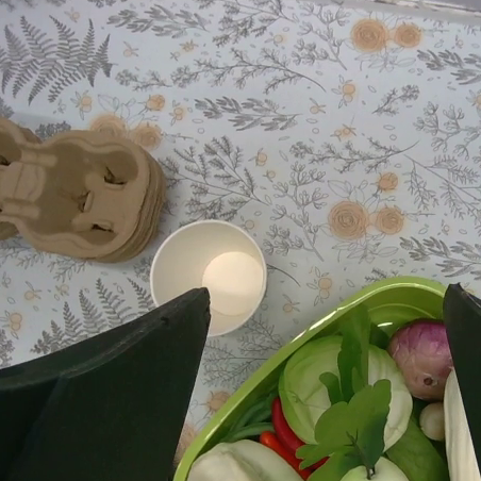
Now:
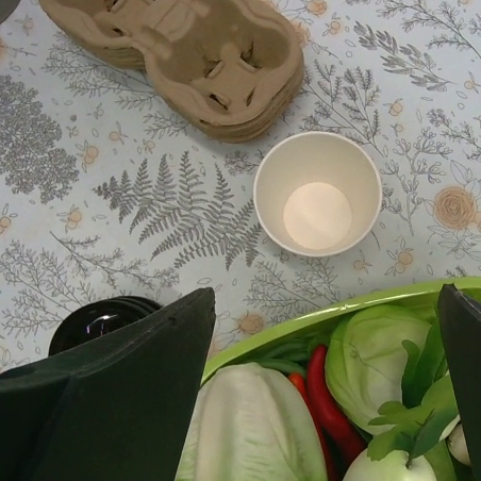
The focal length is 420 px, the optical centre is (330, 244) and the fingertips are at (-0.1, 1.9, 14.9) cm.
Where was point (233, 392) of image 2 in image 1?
[207, 479]
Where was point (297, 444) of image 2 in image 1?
out of view
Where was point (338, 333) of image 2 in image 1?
[281, 383]
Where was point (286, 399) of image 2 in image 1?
[260, 462]
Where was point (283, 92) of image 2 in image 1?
[148, 200]
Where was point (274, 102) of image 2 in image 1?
[143, 213]
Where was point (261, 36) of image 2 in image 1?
[110, 160]
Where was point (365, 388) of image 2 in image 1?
[313, 426]
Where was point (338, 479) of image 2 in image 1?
out of view
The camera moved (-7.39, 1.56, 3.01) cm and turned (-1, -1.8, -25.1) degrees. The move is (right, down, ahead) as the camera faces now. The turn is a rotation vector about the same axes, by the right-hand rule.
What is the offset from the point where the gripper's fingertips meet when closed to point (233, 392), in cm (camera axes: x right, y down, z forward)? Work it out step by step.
In image 1: (207, 479)
Lens distortion: small
With the camera's turn undone = (207, 479) rotated by (1, 1.8, 25.1) degrees = (137, 397)
Disparity in x = 137 − 233 = -96 px
Pixels from centre = 137 − 330 = -193 px
Depth = (focal length × move right − pixels from centre × move ahead) ÷ disparity = (420 × (-7.39) − (-193) × 3.01) ÷ (-96) = (-3103.8 − (-580.93)) ÷ (-96) = -2522.87 ÷ (-96) = 26.3 cm
Right of the camera = (x − centre x) × depth ÷ focal length = (233 − 330) × 26.3 ÷ 420 = -6.1 cm
Down from the camera = (y − centre y) × depth ÷ focal length = (392 − 244) × 26.3 ÷ 420 = 9.3 cm
Offset = (right, down, depth) − fingertips = (-6.1, 9.3, 26.3) − (-0.1, 1.9, 14.9) = (-6.0, 7.4, 11.4) cm
Between the fingers? no
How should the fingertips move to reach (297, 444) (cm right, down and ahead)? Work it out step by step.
In image 1: out of view, so can't triangulate
Depth by eye ≈ 24.6 cm
Right of the camera = (x − centre x) × depth ÷ focal length = (297 − 330) × 24.6 ÷ 420 = -1.9 cm
Down from the camera = (y − centre y) × depth ÷ focal length = (444 − 244) × 24.6 ÷ 420 = 11.7 cm
Offset = (right, down, depth) − fingertips = (-1.9, 11.7, 24.6) − (-0.1, 1.9, 14.9) = (-1.8, 9.8, 9.7) cm
Between the fingers? no
